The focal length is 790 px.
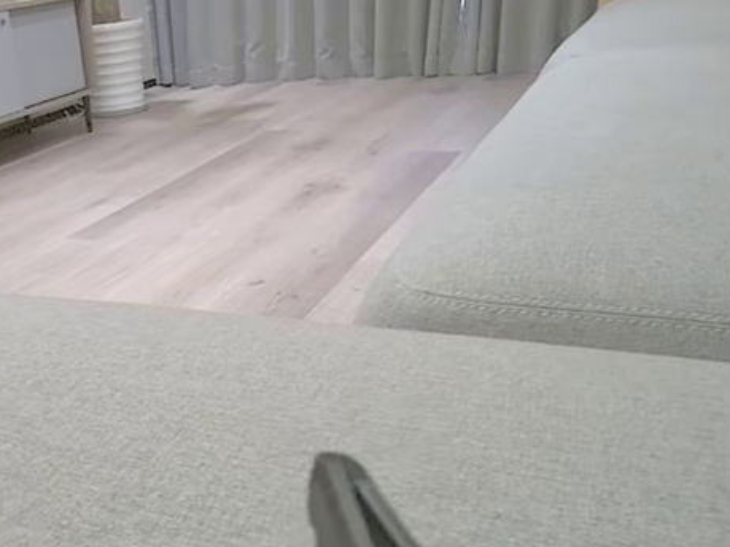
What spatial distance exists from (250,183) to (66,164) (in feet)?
2.523

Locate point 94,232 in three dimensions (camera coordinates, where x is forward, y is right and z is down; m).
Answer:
(1.888, -0.652, -0.113)

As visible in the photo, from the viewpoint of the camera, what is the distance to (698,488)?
0.293 m

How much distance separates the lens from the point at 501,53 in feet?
12.143

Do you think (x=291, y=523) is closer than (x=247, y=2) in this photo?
Yes

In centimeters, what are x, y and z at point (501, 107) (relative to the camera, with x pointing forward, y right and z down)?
(303.3, 43.3, -54.7)

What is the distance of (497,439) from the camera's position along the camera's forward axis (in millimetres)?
318

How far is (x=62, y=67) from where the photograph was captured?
2.899m

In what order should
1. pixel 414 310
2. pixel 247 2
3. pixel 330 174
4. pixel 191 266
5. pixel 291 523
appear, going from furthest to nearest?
pixel 247 2
pixel 330 174
pixel 191 266
pixel 414 310
pixel 291 523

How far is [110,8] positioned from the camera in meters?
3.366

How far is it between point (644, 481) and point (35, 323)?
33.1 cm

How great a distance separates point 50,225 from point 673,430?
1.871 m

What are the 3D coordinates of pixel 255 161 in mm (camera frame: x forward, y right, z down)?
(2473, -333, -340)

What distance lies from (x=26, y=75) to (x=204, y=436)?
273.7 cm

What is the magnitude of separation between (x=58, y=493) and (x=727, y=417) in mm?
263

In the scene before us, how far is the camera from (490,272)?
2.010 ft

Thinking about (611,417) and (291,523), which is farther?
(611,417)

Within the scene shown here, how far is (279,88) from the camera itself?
146.27 inches

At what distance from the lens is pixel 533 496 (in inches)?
11.14

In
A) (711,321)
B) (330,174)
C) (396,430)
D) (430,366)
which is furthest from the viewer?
(330,174)

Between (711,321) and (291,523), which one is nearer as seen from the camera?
(291,523)

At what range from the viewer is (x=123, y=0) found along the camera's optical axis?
3807 millimetres

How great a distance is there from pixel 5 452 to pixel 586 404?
9.56 inches
